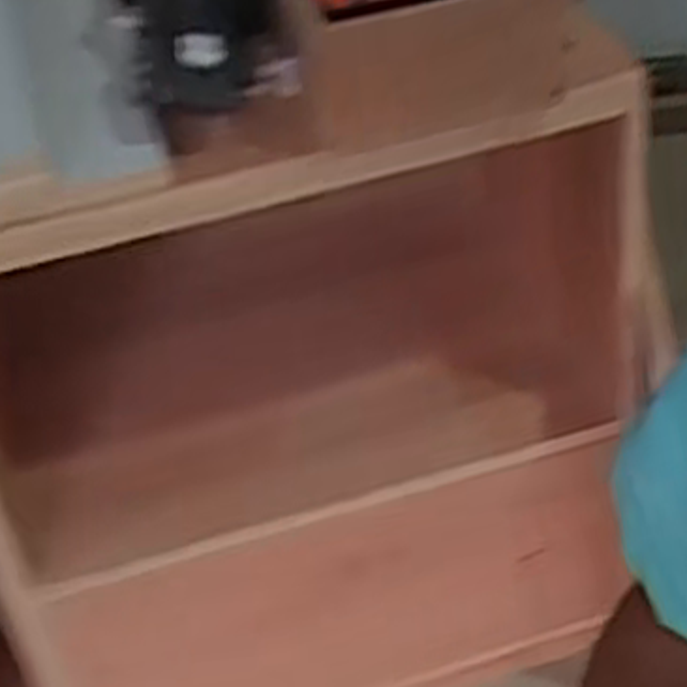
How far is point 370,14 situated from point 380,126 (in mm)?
118

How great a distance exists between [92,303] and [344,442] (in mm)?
303

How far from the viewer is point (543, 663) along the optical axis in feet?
5.322

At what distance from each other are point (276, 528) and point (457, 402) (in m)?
0.225

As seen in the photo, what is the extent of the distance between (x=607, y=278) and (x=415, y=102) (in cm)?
59.9

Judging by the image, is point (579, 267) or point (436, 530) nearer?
point (436, 530)

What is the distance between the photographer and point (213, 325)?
1645 mm

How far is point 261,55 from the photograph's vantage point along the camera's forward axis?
1.135m

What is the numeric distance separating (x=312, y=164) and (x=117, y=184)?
6.23 inches

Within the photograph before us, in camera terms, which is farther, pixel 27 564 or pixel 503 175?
pixel 503 175

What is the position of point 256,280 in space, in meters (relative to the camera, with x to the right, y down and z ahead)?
(-0.103, -0.074, 1.634)

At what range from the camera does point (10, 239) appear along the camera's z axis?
1109 millimetres

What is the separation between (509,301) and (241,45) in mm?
517

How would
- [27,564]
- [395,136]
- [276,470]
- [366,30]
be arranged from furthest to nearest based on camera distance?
[276,470] > [27,564] > [395,136] > [366,30]

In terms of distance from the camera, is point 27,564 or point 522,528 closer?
point 27,564

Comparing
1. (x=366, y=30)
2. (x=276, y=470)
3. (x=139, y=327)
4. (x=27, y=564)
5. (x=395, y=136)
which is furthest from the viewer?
(x=139, y=327)

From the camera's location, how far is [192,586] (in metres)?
1.363

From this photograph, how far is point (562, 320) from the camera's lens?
1.586 metres

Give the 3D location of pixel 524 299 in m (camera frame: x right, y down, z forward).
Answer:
(0.208, -0.050, 1.566)

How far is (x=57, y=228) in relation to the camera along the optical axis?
1112mm

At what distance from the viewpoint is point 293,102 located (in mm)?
1124

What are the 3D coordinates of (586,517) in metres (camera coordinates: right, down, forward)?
(0.270, 0.193, 1.496)

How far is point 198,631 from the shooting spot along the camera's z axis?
1408 mm
